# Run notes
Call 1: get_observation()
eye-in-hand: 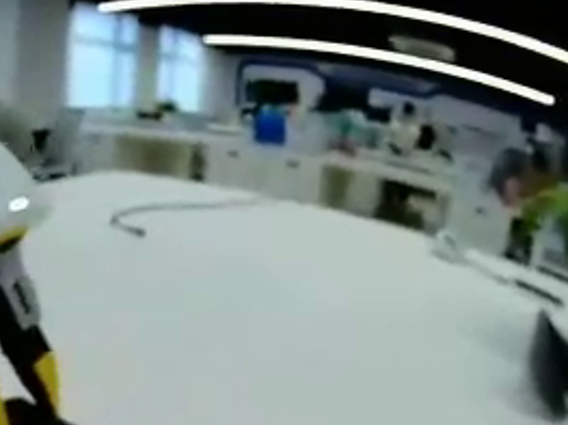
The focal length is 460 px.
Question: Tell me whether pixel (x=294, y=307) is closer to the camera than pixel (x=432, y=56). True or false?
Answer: true

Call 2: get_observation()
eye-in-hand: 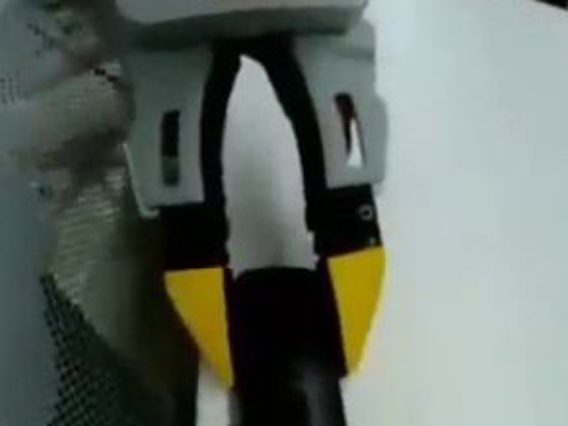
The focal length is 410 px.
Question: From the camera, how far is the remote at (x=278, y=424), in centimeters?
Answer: 12.2

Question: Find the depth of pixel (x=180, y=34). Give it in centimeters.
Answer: 12.0

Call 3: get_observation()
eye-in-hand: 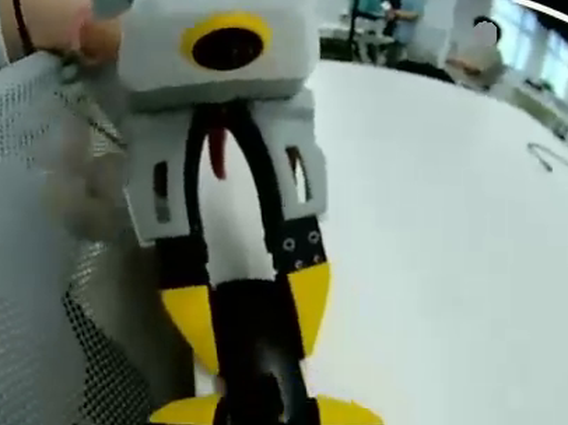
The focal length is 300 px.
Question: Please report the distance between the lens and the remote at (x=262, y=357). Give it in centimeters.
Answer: 11.9

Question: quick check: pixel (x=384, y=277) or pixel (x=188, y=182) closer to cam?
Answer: pixel (x=188, y=182)

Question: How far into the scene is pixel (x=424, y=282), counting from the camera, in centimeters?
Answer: 18.6

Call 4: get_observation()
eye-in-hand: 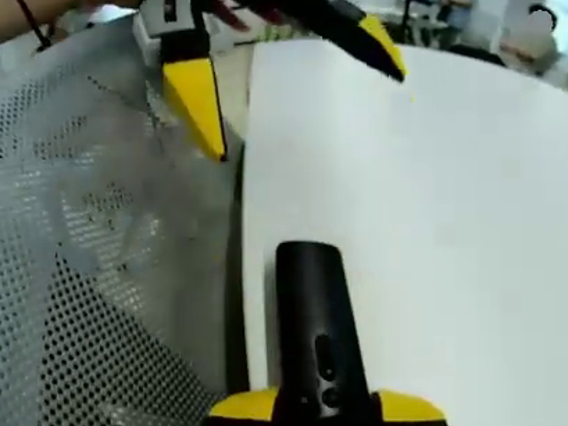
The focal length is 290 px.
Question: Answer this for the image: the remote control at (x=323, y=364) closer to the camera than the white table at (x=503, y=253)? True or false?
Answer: true

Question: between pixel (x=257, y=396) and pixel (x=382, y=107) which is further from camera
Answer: pixel (x=382, y=107)

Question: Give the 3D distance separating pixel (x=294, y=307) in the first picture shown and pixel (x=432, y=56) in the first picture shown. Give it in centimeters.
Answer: 496.1

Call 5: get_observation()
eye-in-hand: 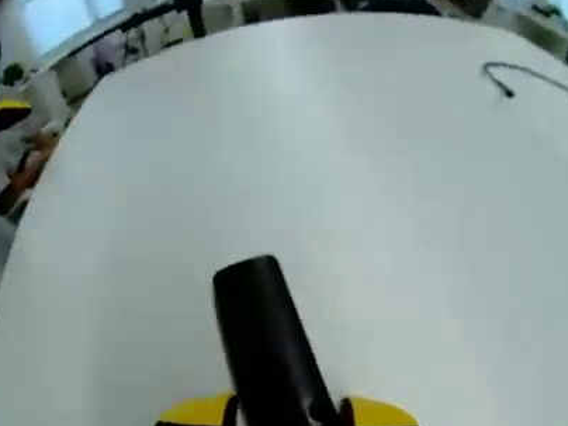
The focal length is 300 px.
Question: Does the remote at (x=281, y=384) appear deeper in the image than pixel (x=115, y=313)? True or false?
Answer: false

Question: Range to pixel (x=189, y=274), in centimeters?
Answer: 17.2

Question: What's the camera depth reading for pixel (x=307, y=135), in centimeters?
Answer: 24.9

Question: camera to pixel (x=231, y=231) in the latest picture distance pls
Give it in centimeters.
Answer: 19.1

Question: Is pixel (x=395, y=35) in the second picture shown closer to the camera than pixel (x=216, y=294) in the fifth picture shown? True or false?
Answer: false

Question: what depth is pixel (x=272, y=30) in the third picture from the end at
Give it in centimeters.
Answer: 8.0

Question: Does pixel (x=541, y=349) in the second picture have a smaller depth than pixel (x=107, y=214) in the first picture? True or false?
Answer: true

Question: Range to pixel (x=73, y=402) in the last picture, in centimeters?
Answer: 12.1

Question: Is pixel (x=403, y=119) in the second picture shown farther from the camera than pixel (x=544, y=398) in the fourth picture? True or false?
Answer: true

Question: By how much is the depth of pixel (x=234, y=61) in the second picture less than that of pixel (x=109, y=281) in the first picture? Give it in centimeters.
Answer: 37.3

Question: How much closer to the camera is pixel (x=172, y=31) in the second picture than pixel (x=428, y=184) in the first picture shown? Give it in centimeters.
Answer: 252.0

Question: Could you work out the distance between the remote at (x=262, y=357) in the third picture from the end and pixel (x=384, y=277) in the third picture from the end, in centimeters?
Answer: 10.4

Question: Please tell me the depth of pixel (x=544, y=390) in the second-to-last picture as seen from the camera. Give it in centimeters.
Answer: 9.2

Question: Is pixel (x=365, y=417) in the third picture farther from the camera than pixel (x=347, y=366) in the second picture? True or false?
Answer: false

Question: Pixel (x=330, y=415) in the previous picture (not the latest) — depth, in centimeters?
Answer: 8.0

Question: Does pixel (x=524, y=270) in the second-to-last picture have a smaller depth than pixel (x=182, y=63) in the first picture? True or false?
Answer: true

